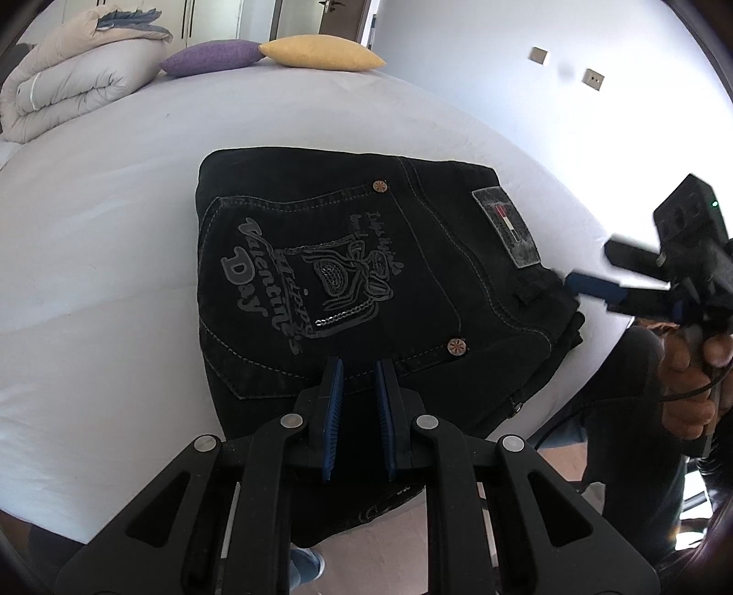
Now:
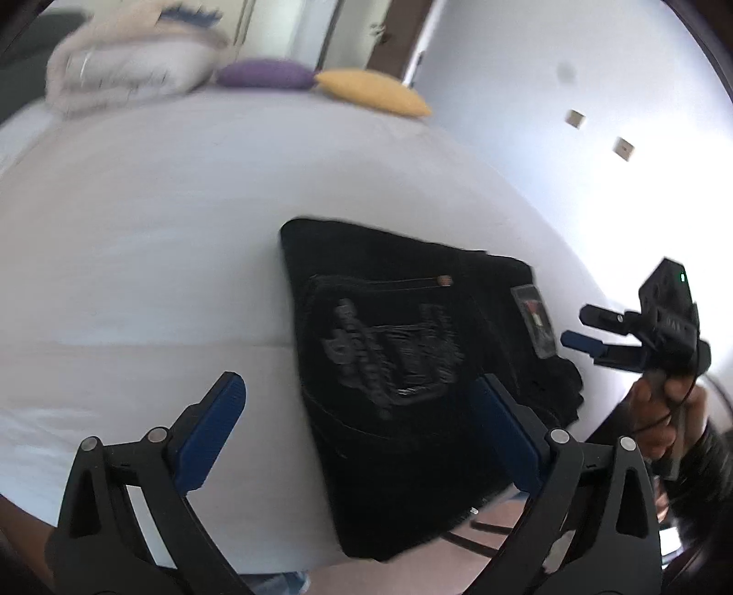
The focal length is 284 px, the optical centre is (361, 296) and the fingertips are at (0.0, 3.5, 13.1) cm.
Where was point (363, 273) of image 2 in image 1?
[279, 190]
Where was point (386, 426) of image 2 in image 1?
[298, 364]
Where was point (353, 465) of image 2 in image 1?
[252, 412]
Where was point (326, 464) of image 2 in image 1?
[220, 409]
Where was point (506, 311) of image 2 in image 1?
[466, 214]
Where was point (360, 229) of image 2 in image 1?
[282, 153]
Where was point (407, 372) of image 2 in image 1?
[326, 297]
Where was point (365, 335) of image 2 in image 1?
[271, 255]
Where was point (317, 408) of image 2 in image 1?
[208, 337]
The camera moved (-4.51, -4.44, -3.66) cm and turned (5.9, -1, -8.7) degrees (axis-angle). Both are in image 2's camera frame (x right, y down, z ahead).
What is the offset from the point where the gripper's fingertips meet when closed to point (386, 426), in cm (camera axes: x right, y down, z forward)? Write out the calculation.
Same point in image 1: (298, 364)
Lens distortion: small
Without the rotation = (298, 364) rotated by (-5.9, 1, 8.7) degrees = (289, 385)
Shift in x = 289 - 386 = -97 px
Pixels from centre = 289 - 361 = -72 px
Depth = (focal length · move right - pixels from centre · move ahead) / shift = (284 · (-4.51) - (-72) · (-3.66)) / (-97) = (-1280.84 - 263.52) / (-97) = -1544.36 / (-97) = 15.9 cm
Right of the camera ≈ 1.6 cm
Down from the camera ≈ 7.9 cm
From the fingertips = (right, down, depth) - fingertips = (1.6, 7.9, 15.9) - (0.0, 3.5, 13.1) = (1.6, 4.4, 2.8) cm
Between the fingers? no
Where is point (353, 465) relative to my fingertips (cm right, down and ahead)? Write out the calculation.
Same point in image 1: (252, 412)
Lens distortion: too large to triangulate
Estimated depth ≈ 13.5 cm
Right of the camera ≈ -0.4 cm
Down from the camera ≈ 9.2 cm
From the fingertips = (right, down, depth) - fingertips = (-0.4, 9.2, 13.5) - (0.0, 3.5, 13.1) = (-0.4, 5.7, 0.4) cm
Between the fingers? no
